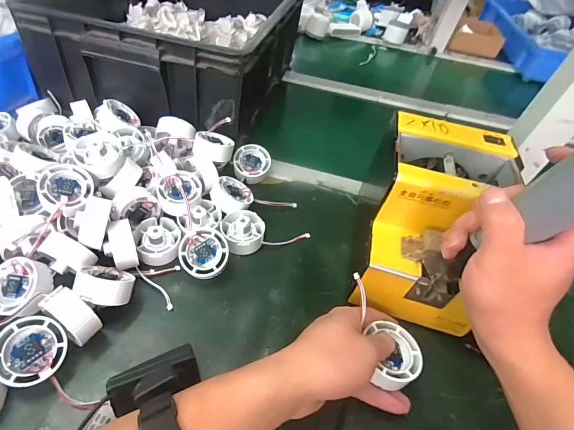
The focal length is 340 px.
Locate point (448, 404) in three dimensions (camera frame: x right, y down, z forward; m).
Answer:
(0.146, 0.174, 0.335)

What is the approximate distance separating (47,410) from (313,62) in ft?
3.383

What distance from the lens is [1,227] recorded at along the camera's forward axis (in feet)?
1.022

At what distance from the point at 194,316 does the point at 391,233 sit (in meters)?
0.220

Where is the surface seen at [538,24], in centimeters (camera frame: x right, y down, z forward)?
(79.9, -61.7, 117.2)

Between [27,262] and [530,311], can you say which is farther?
[27,262]

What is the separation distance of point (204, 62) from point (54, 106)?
27.1cm

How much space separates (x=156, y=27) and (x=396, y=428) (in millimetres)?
721

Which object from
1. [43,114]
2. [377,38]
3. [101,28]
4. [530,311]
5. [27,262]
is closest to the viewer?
[530,311]

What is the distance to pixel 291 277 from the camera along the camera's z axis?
39.1cm

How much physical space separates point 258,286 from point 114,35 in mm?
373

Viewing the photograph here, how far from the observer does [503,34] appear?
1.053 m

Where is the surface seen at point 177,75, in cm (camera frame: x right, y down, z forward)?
(-15.6, -19.6, 45.5)

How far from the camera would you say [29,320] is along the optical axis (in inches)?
10.64

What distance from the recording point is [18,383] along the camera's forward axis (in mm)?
251

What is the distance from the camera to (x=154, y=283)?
0.355 metres

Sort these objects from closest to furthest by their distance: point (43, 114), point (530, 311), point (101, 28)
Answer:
1. point (530, 311)
2. point (101, 28)
3. point (43, 114)

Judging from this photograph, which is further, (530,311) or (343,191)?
(343,191)

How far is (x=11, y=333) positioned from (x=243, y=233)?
242mm

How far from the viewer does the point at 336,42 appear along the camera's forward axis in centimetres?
103.8

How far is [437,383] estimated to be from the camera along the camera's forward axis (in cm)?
34.3

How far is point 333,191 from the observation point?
0.503 meters

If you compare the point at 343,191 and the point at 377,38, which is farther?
the point at 377,38
